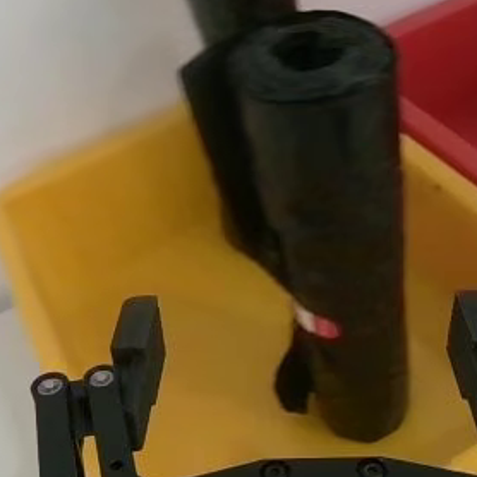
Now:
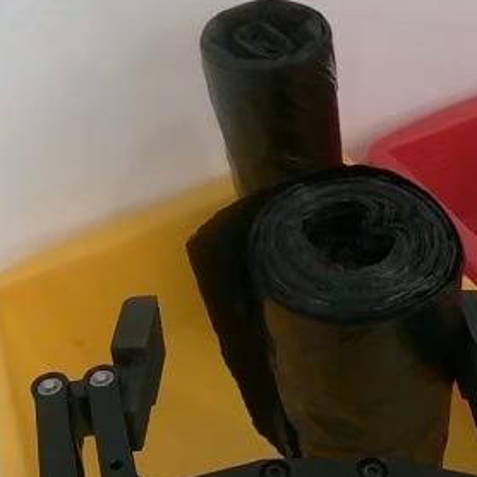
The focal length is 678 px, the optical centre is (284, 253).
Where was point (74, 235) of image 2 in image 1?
[72, 153]
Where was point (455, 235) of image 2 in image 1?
[391, 45]
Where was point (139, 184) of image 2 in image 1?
[127, 102]
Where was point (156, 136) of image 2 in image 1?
[140, 54]
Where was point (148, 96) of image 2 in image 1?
[130, 16]
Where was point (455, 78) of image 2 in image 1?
out of view
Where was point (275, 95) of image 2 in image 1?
out of view
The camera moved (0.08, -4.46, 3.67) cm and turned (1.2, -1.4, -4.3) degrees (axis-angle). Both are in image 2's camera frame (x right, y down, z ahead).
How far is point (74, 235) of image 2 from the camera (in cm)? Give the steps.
Match in image 1: (72, 153)
Lens distortion: small
Corrected for the turn = (72, 153) rotated by (-1.2, 1.4, 4.3) degrees = (98, 153)
Parallax in y = 153 - 235 = -82 px
Pixels from centre = 153 - 253 = -100 px
Depth = (focal length * move down - pixels from centre * move ahead) / parallax = (678 * (-4.46) - (-100) * 3.67) / (-82) = (-3023.88 - (-367)) / (-82) = -2656.88 / (-82) = 32.4 cm
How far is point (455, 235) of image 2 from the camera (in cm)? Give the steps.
Match in image 1: (391, 45)
Lens distortion: small
Corrected for the turn = (391, 45) rotated by (-1.2, 1.4, 4.3) degrees = (422, 69)
Parallax in y = 69 - 235 = -166 px
Pixels from centre = 69 - 253 = -184 px
Depth = (focal length * move down - pixels from centre * move ahead) / parallax = (678 * (-4.46) - (-184) * 3.67) / (-166) = (-3023.88 - (-675.28)) / (-166) = -2348.6 / (-166) = 14.1 cm
